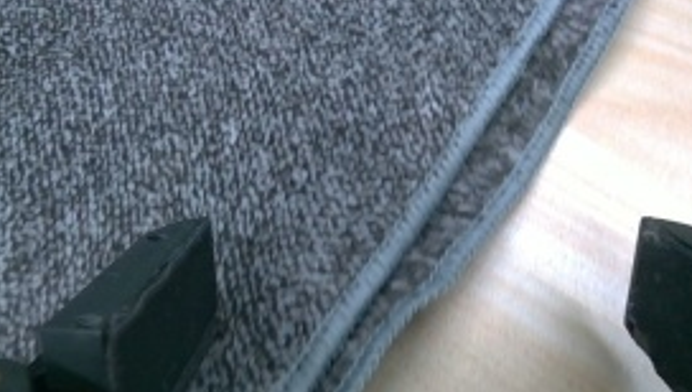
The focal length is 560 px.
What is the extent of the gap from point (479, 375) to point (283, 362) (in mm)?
40

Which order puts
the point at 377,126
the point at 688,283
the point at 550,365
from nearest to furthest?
the point at 688,283, the point at 550,365, the point at 377,126

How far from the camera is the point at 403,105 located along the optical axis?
0.423ft

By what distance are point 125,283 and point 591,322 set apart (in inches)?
3.39

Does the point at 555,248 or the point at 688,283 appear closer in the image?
the point at 688,283

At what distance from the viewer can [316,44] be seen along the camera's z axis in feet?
0.457

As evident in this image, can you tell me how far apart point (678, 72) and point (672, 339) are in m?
0.083

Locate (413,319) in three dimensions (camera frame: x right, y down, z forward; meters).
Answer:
(0.014, 0.025, 0.111)

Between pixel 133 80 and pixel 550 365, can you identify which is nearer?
pixel 550 365

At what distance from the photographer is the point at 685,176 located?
0.120m

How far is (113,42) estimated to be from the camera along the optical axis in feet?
0.452

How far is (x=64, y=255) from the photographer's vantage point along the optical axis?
0.335 ft

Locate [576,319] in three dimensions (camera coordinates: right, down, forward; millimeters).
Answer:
(46, 25, 108)

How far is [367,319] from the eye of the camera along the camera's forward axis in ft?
0.355

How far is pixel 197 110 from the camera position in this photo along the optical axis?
4.71 inches

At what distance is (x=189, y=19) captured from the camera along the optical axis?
0.482 feet

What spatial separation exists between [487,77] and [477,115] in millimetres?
11

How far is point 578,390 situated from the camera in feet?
0.333

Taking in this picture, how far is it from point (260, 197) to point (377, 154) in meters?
0.031

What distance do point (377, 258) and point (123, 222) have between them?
0.161 ft

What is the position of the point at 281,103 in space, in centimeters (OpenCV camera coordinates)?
(-1.5, -2.1, 12.8)

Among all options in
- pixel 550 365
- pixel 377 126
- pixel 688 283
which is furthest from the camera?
pixel 377 126
